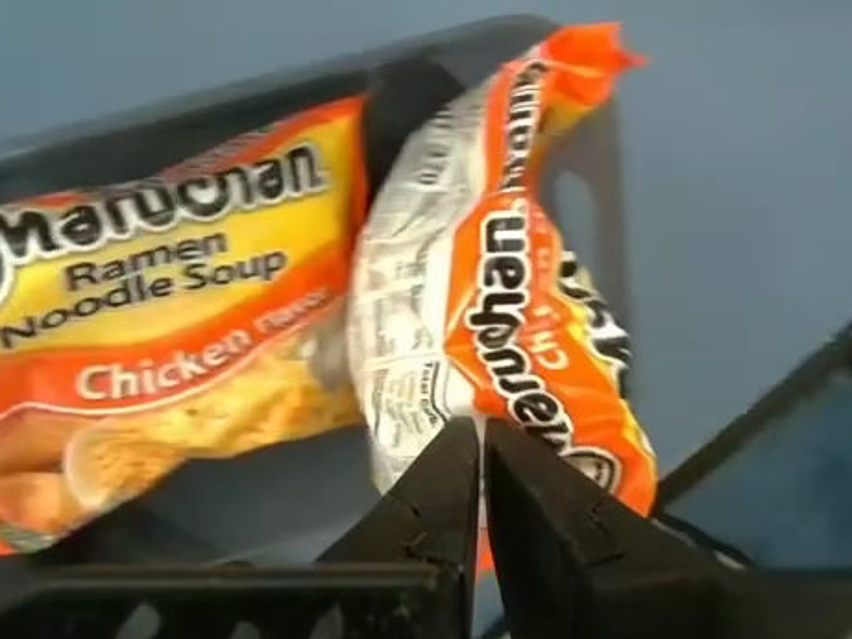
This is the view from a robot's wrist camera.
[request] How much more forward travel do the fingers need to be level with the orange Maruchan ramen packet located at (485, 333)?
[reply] 0.8 centimetres
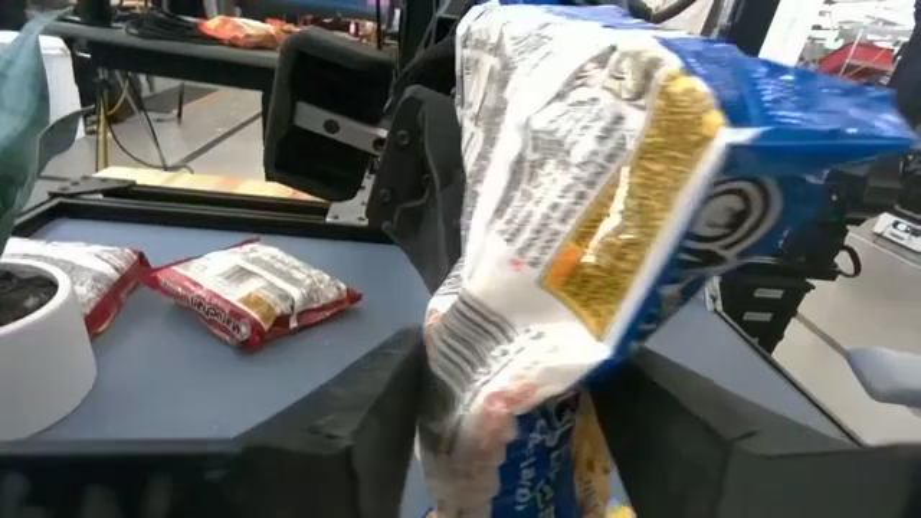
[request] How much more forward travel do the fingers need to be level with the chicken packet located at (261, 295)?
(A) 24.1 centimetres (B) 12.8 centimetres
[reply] (A)
